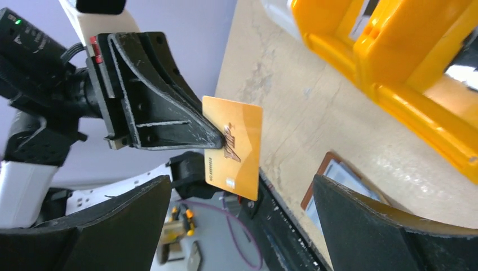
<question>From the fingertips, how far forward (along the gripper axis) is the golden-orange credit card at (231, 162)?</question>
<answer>~44 millimeters</answer>
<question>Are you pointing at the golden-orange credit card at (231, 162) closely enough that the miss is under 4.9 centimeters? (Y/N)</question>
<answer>Y</answer>
